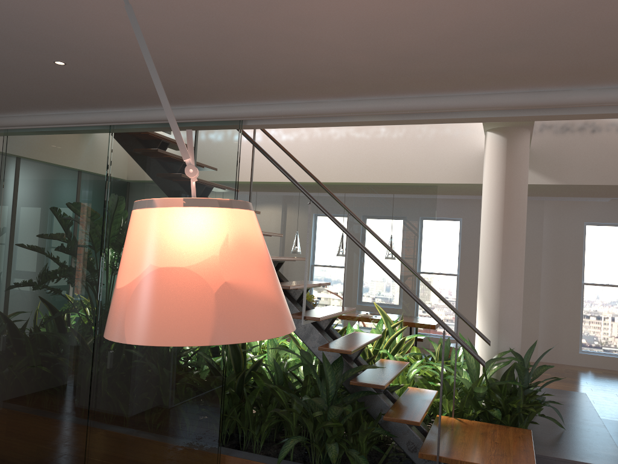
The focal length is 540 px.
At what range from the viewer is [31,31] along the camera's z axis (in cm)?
209

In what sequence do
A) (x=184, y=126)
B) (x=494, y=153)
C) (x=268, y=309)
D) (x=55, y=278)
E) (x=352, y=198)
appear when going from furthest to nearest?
1. (x=352, y=198)
2. (x=494, y=153)
3. (x=55, y=278)
4. (x=184, y=126)
5. (x=268, y=309)

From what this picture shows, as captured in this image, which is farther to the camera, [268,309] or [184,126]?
[184,126]

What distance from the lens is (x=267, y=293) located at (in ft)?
3.06

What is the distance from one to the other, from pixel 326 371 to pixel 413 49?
180 cm

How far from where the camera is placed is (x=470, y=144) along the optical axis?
4855mm

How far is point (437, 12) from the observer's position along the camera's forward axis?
1723mm

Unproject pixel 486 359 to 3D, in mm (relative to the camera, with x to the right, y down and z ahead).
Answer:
(1308, 939, 3938)

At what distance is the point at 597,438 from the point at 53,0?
13.7ft

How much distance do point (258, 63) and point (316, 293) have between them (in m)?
3.44

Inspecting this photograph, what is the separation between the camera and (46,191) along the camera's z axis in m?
3.53

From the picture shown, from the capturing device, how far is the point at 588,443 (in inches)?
144

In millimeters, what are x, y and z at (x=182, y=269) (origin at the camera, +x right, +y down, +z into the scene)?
(-206, 60, 870)

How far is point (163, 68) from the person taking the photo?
7.99 ft

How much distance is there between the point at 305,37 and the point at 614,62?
1184mm

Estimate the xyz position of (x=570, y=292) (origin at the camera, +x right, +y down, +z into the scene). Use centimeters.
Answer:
(428, 98, 876)

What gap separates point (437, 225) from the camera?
9.69 m

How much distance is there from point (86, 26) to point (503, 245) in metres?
3.10

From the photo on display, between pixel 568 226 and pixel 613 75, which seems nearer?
pixel 613 75

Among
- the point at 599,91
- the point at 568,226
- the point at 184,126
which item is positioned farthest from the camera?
the point at 568,226

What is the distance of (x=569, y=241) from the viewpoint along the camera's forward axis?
8.82 meters

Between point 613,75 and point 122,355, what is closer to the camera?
point 613,75

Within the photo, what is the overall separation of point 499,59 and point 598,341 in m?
8.02
